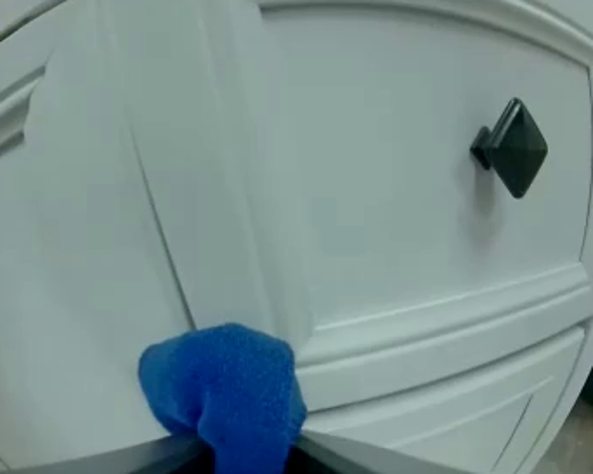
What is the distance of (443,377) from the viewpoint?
0.153 meters

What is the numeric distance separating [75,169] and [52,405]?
0.490ft

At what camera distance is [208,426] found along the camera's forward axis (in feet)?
0.221

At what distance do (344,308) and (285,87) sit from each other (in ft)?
0.326

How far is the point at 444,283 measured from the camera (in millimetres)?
135

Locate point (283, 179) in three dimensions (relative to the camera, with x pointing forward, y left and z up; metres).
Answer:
(0.108, 0.005, 0.023)

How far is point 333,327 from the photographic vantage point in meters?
0.126

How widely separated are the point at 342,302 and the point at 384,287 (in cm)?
2.2

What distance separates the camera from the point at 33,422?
3.84 inches

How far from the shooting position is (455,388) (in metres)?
0.159

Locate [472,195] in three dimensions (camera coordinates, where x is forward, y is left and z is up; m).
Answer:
(0.127, -0.089, 0.024)

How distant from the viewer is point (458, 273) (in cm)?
13.5

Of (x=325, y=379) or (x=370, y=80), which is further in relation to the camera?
(x=325, y=379)

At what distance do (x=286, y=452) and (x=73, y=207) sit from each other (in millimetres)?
131

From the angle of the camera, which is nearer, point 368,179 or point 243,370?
point 243,370

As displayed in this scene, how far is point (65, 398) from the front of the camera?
0.334ft

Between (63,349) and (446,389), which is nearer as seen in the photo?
(63,349)

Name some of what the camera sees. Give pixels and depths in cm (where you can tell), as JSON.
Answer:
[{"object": "blue cloth", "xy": [226, 386], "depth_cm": 7.6}, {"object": "square black knob", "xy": [510, 146]}, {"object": "white cabinet door", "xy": [392, 125], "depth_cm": 11.2}]
